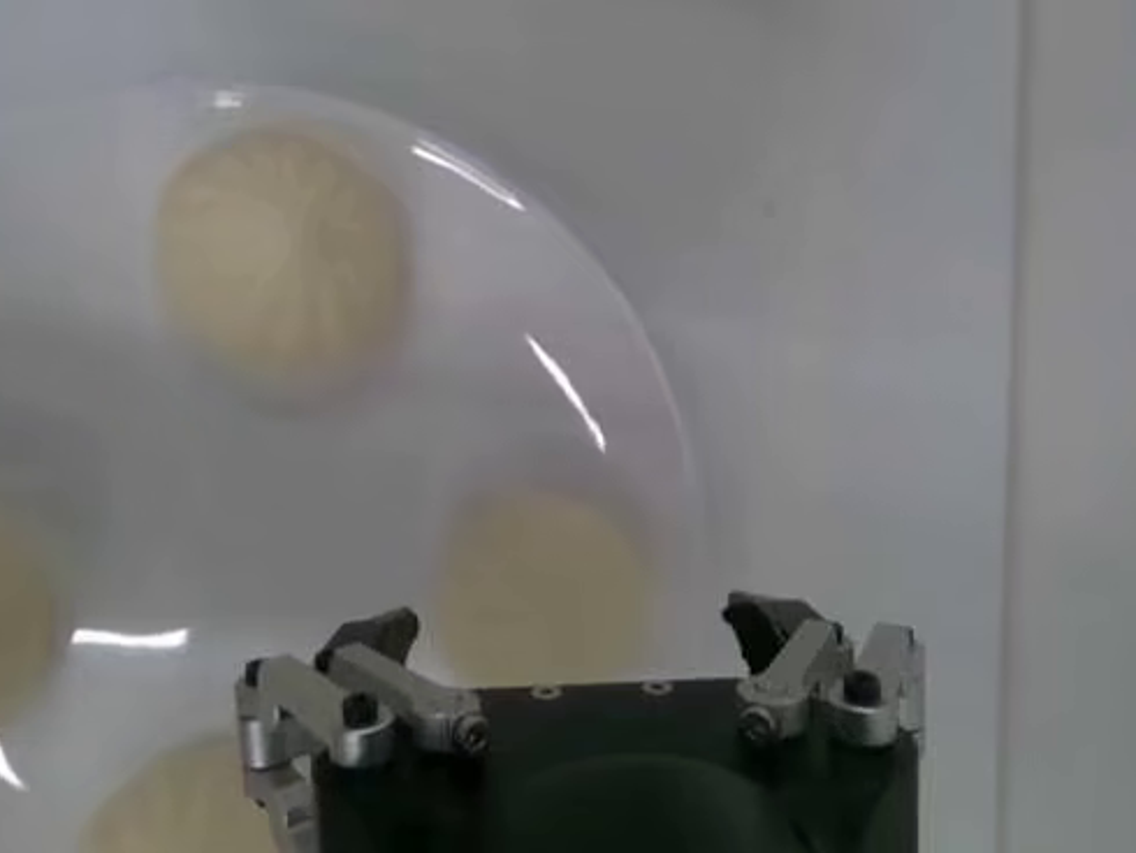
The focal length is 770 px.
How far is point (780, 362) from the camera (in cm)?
35.0
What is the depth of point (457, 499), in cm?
28.8
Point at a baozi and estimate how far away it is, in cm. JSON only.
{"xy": [541, 587], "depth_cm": 29.6}
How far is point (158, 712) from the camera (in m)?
0.249
